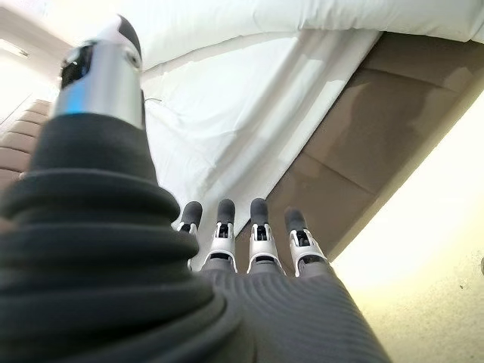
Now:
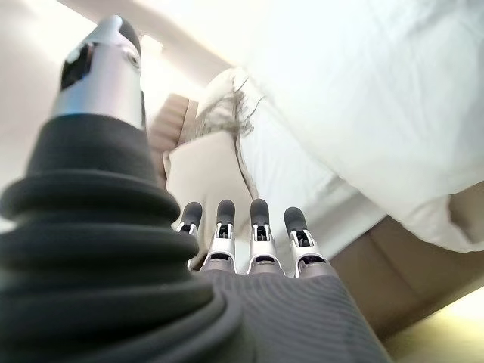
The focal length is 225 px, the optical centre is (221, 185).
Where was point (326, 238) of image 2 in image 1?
hidden
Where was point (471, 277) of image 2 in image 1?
[334, 240]
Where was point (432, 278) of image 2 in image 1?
hidden
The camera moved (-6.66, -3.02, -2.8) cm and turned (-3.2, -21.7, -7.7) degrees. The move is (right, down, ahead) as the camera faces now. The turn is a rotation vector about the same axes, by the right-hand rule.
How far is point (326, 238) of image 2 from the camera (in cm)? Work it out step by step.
Same point in image 1: hidden, so can't triangulate
Depth: about 57.3 cm
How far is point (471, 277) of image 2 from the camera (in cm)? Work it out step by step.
Same point in image 1: (334, 240)
Lens distortion: too large to triangulate
Depth: about 37.2 cm
